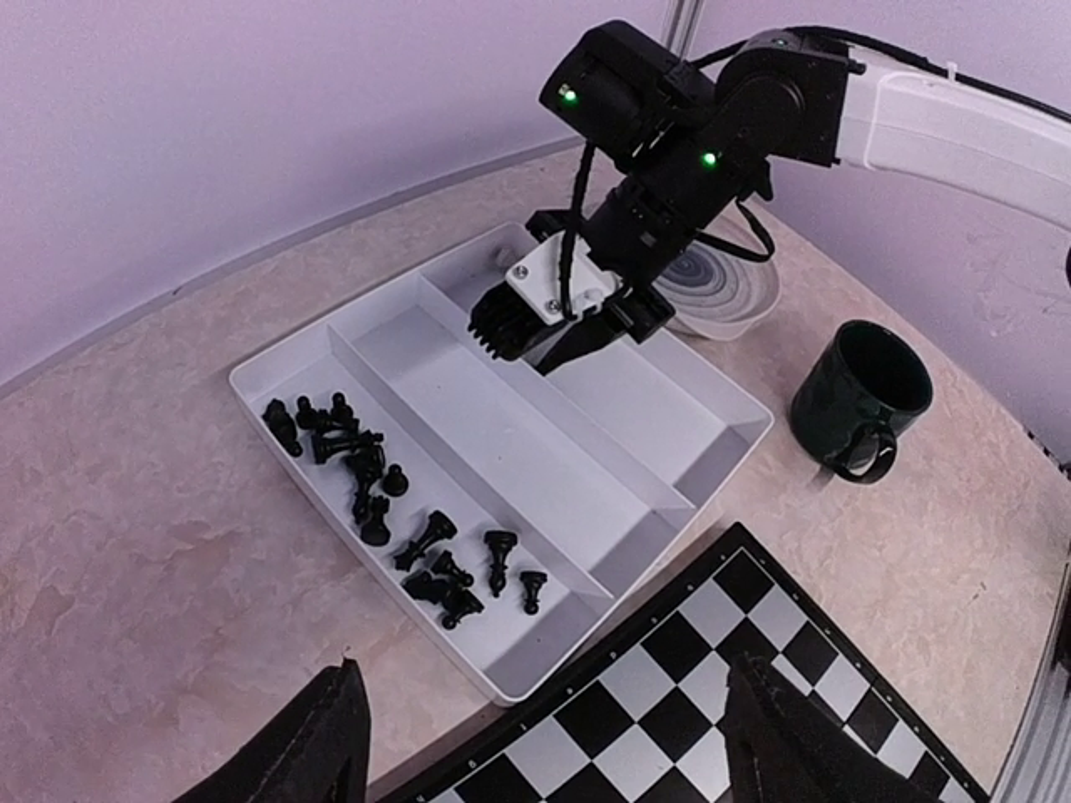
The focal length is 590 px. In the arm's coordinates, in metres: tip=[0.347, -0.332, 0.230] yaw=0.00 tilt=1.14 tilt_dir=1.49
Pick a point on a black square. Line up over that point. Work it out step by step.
Black square: pixel (593, 718)
Going straight down, the gripper lands at: (476, 766)
Gap right in the image ≈ 0.060 m
Gap up in the image ≈ 0.025 m
Image right, in the arm's axes = (cos(yaw), sin(yaw)) = (cos(0.00), sin(0.00)) = (1.000, 0.000)
Image up, in the arm's axes = (-sin(yaw), cos(yaw)) = (0.000, 1.000)
Move = gap right * image right + gap up * image up = 0.060 * (1.000, 0.000) + 0.025 * (0.000, 1.000) = (0.060, 0.025) m
New position = tip + move = (0.347, -0.332) + (0.060, 0.025) = (0.407, -0.307) m
Length of the move = sqrt(0.060^2 + 0.025^2) = 0.065 m
Lined up already (within 0.02 m)? 0.065 >= 0.02, so no
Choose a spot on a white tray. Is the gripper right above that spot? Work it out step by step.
White tray: pixel (593, 459)
Going straight down, the gripper lands at: (476, 766)
Gap right in the image ≈ 0.072 m
Gap up in the image ≈ 0.194 m
Image right, in the arm's axes = (cos(yaw), sin(yaw)) = (cos(0.00), sin(0.00)) = (1.000, 0.000)
Image up, in the arm's axes = (-sin(yaw), cos(yaw)) = (0.000, 1.000)
Move = gap right * image right + gap up * image up = 0.072 * (1.000, 0.000) + 0.194 * (0.000, 1.000) = (0.072, 0.194) m
New position = tip + move = (0.347, -0.332) + (0.072, 0.194) = (0.419, -0.138) m
Length of the move = sqrt(0.072^2 + 0.194^2) = 0.207 m
Lined up (within 0.02 m)? 0.207 >= 0.02, so no
